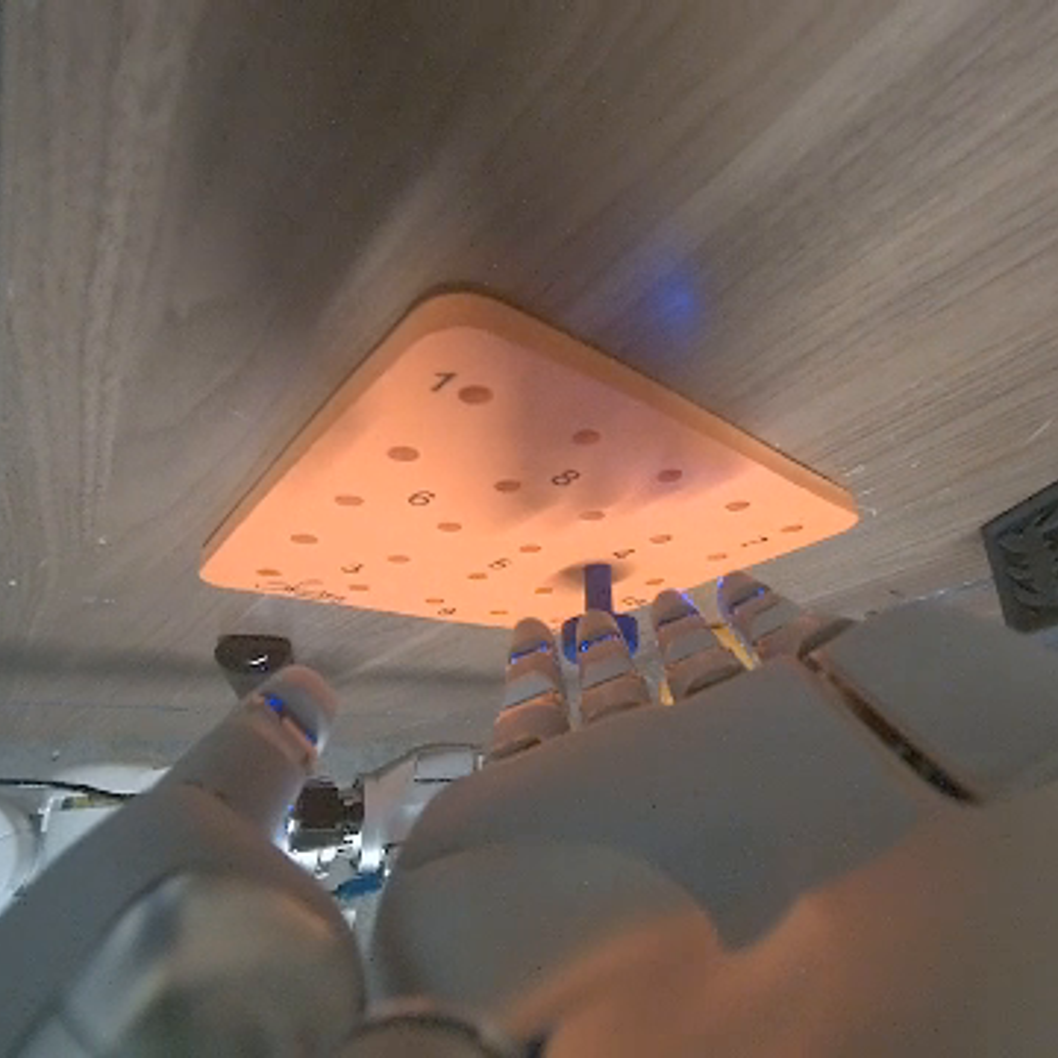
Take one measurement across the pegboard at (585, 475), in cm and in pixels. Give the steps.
Actual span ≈ 21.0 cm
Endpoints: (301, 434), (857, 516)
Span in pixels = √((857 - 301)² + (516 - 434)²) = 562 px
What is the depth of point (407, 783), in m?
0.464
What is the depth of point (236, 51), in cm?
10.7
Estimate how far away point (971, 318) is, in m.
0.179
